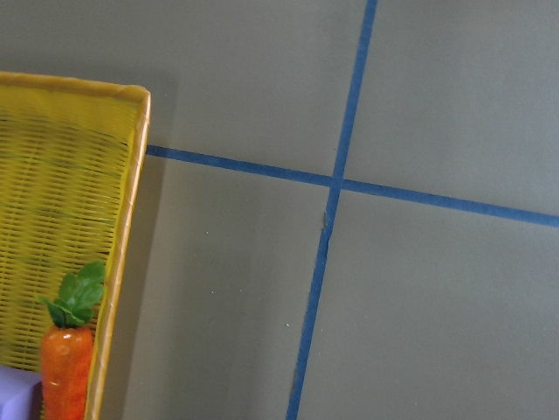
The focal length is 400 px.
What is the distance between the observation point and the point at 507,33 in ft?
1.224

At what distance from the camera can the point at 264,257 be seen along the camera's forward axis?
1.259 ft

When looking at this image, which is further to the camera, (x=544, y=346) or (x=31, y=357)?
(x=31, y=357)

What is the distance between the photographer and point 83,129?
395 millimetres

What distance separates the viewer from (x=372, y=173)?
379 millimetres

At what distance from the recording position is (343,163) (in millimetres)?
381

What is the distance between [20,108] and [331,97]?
11.69 inches

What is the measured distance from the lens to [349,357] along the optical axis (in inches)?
14.77

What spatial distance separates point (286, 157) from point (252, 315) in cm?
15.3

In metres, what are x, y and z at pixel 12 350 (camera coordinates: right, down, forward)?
(-0.260, 0.137, 0.390)

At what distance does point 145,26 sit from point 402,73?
255 mm

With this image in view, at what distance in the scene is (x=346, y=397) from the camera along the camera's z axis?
1.228 ft

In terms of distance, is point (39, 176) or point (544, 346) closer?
point (544, 346)

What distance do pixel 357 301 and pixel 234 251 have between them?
0.125m

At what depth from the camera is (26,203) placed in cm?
39.7

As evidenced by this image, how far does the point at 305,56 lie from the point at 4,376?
0.408 metres

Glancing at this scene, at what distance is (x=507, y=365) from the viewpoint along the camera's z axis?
365 mm

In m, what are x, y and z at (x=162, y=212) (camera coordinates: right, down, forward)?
(-0.115, 0.003, 0.392)

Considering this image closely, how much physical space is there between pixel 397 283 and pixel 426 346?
63mm

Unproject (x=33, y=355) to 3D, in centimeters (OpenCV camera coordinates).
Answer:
(-23.8, 14.2, 38.8)
